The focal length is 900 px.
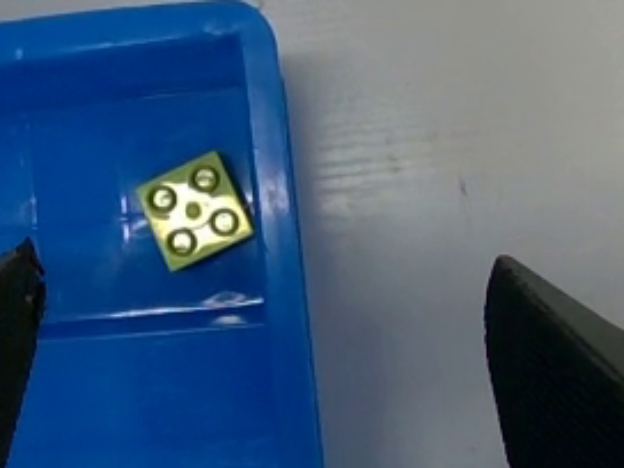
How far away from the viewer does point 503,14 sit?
32.0cm

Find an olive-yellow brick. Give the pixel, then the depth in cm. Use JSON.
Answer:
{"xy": [193, 209], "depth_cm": 30.5}

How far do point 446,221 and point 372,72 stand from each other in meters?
0.060

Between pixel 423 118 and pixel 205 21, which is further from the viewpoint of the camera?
pixel 423 118

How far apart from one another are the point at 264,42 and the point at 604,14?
0.469ft

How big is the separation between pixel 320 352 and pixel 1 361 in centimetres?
20.0

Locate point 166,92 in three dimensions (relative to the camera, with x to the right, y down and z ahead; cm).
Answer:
(-5.3, -5.1, 32.1)

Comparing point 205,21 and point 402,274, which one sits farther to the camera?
point 402,274

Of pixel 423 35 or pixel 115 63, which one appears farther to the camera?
pixel 423 35

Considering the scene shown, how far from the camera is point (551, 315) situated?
11.6cm

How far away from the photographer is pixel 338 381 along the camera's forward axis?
0.326 metres

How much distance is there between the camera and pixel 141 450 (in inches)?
12.83

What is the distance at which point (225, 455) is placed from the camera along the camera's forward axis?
0.324 m

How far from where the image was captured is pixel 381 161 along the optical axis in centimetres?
32.4

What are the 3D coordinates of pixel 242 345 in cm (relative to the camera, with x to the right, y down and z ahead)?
(-2.5, 3.9, 32.4)

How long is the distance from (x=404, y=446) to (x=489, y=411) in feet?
0.106

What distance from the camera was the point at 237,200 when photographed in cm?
30.4

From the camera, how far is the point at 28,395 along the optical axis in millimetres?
329
